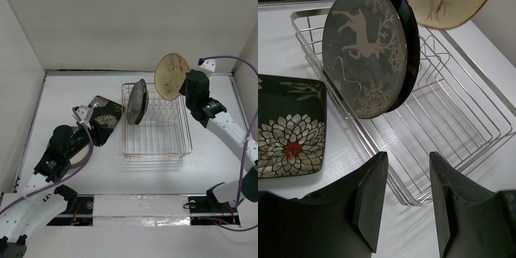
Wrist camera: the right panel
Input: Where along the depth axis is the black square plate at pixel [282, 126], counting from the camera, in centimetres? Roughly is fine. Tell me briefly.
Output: 37cm, roughly.
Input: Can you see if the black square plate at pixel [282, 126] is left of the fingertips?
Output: Yes
